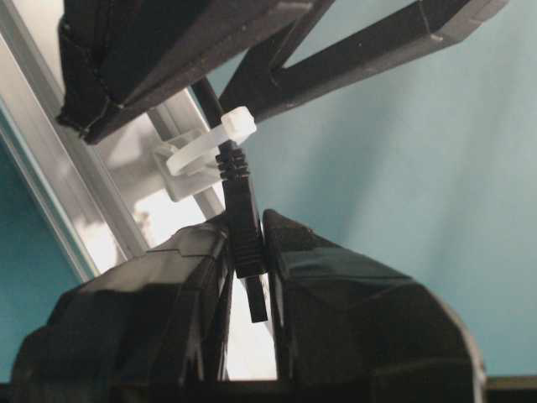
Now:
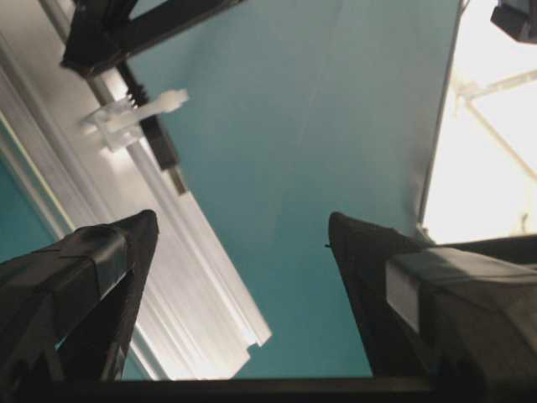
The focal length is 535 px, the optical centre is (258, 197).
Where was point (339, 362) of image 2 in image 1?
out of view
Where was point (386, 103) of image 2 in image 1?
out of view
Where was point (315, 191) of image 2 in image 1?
out of view
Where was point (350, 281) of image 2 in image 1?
on the gripper
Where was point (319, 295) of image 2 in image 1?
out of view
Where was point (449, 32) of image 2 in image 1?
out of view
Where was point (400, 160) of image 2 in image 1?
out of view
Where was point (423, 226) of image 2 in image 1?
out of view
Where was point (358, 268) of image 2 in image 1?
on the gripper
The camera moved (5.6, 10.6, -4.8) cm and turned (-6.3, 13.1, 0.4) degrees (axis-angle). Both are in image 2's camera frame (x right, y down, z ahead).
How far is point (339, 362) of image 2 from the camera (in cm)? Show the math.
In image 1: out of view, so can't triangulate
Depth ≈ 34.7 cm
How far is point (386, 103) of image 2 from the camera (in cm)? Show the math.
In image 1: out of view, so can't triangulate
Depth ≈ 42.1 cm
